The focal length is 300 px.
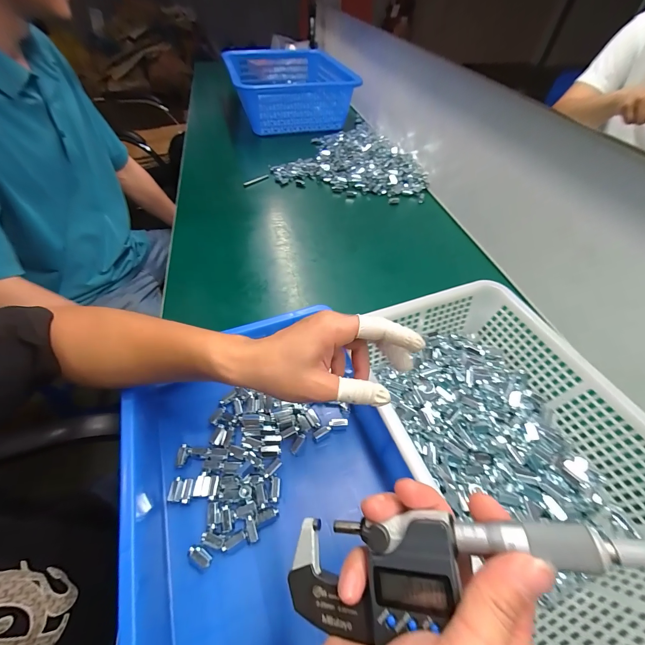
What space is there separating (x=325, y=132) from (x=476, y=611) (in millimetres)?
1032

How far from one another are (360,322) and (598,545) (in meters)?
0.163

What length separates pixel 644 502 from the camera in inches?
11.39

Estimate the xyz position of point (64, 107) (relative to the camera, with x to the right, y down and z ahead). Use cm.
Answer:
(-49.0, -41.0, 55.4)

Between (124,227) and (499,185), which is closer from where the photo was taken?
(499,185)

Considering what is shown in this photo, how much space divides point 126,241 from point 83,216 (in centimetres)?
11.3

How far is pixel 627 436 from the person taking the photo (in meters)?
0.294

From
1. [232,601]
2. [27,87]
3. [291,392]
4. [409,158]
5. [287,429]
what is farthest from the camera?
[409,158]

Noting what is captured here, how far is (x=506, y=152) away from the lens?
0.490 m

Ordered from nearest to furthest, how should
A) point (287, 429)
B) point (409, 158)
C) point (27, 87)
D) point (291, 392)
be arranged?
point (291, 392), point (287, 429), point (27, 87), point (409, 158)

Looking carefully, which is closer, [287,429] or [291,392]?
[291,392]

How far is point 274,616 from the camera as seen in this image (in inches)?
9.77

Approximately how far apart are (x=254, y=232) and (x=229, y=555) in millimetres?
500

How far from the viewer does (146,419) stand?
33.6cm

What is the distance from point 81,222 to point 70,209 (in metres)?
0.030

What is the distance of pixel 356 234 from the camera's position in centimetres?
57.3

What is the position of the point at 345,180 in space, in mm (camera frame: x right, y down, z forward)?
(53, -330, 688)

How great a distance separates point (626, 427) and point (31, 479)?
0.721 meters

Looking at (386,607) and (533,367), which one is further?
(533,367)

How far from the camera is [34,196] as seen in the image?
0.494 meters

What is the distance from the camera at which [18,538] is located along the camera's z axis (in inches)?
9.60

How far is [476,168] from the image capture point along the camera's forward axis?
568 millimetres

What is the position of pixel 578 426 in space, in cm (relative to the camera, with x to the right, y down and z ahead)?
(27.6, 11.2, 32.8)
